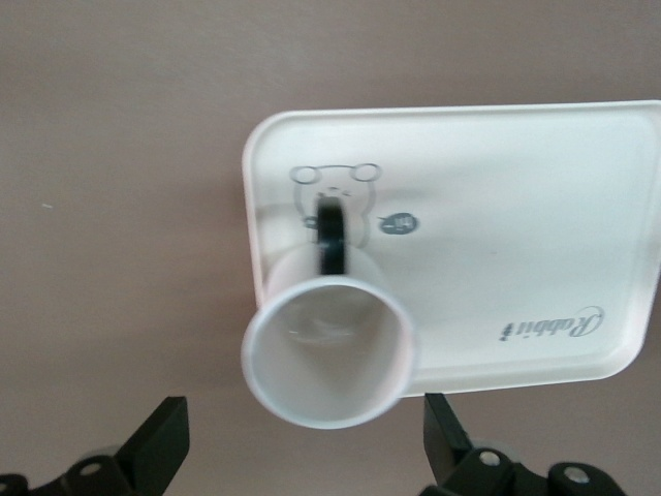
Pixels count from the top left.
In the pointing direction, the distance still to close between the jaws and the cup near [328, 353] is 132 millimeters.
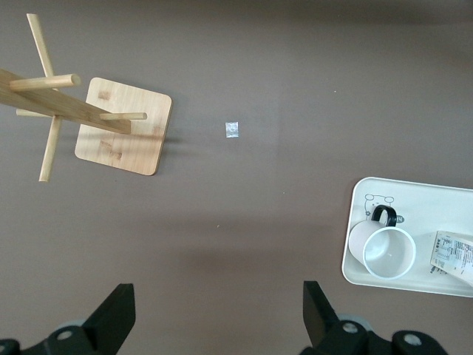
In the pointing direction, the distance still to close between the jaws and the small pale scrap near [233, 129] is 411 millimeters.
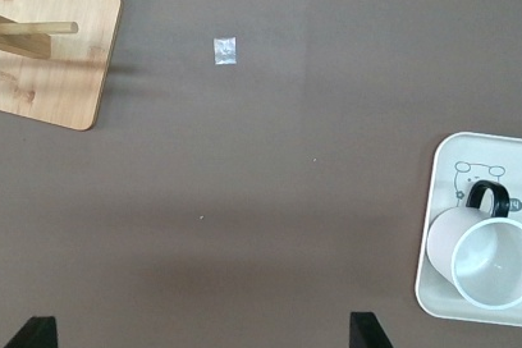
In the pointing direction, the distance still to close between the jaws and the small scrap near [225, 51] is 413 millimeters.
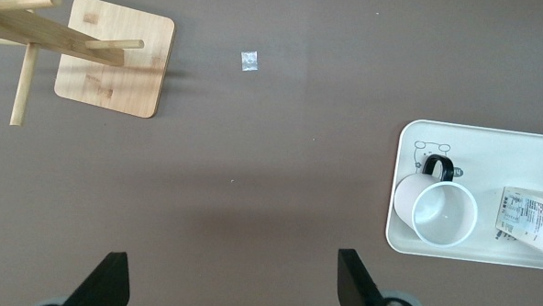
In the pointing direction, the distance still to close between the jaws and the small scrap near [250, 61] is 412 millimeters.
